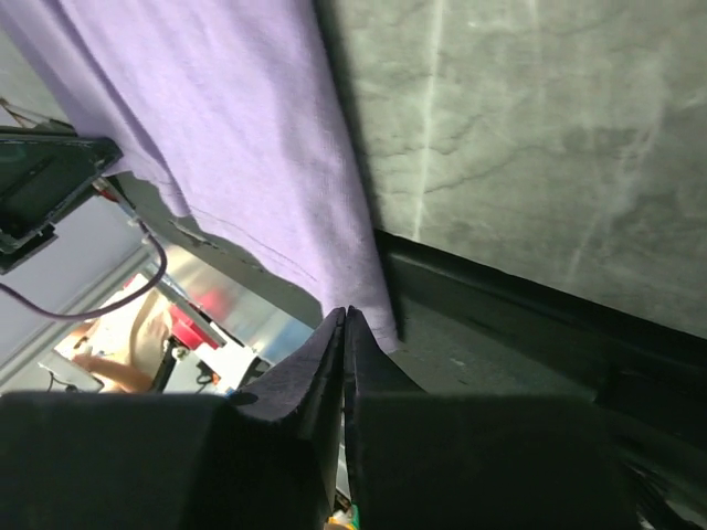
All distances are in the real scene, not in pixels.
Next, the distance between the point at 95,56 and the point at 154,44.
About 5.8 cm.
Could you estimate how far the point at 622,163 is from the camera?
Roughly 6.2 cm.
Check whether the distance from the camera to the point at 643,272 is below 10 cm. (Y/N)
Y
